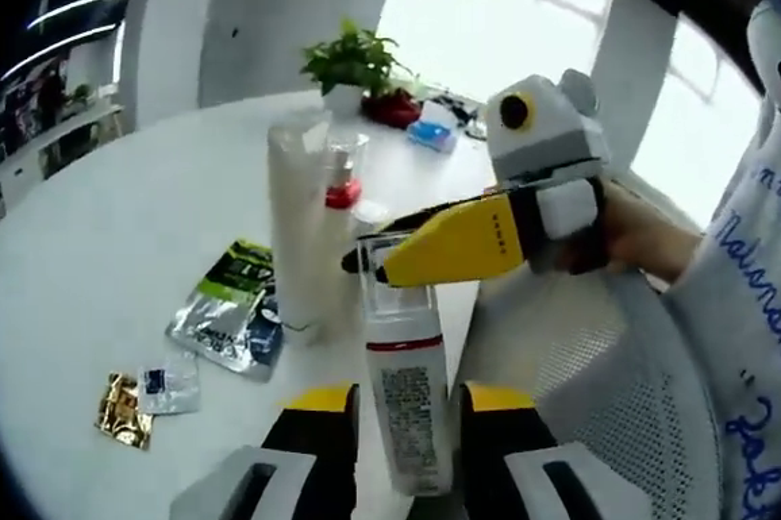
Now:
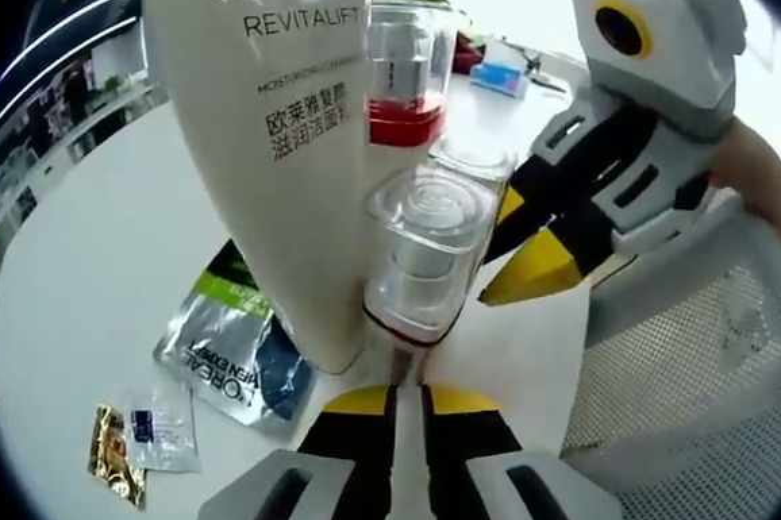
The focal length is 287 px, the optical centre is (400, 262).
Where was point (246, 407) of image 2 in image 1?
[239, 361]
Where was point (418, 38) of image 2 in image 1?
[348, 156]
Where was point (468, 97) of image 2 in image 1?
[404, 152]
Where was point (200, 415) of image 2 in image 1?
[203, 370]
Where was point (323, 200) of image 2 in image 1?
[308, 229]
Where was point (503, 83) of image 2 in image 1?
[433, 139]
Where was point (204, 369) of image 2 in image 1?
[207, 340]
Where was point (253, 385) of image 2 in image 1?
[244, 347]
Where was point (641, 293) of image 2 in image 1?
[510, 295]
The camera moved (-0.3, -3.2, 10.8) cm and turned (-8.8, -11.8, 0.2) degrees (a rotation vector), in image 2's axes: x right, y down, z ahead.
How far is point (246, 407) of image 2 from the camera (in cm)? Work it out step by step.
Same point in image 1: (239, 361)
Lens distortion: too large to triangulate
Estimated depth ≈ 12.9 cm
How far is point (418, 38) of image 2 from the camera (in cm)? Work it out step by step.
Same point in image 1: (348, 156)
Lens distortion: too large to triangulate
Estimated depth ≈ 6.9 cm
